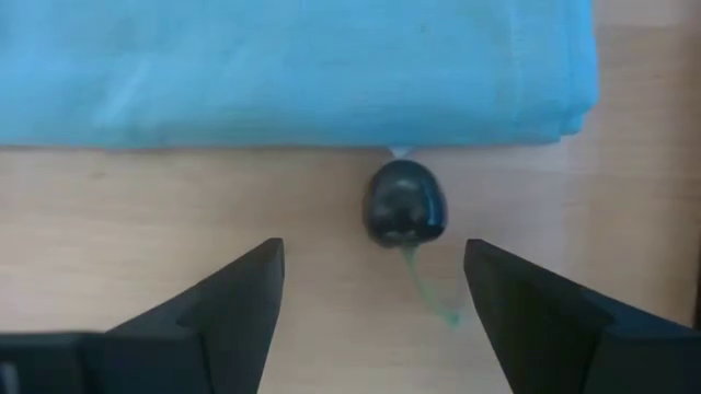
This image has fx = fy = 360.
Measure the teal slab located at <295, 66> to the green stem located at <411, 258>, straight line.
71 millimetres
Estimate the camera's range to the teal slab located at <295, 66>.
105 millimetres
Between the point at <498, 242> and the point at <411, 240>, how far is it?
33 millimetres
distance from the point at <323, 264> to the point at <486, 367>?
67 millimetres
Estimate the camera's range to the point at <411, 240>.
109 millimetres
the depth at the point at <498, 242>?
119 millimetres
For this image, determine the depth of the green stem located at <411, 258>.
120 millimetres
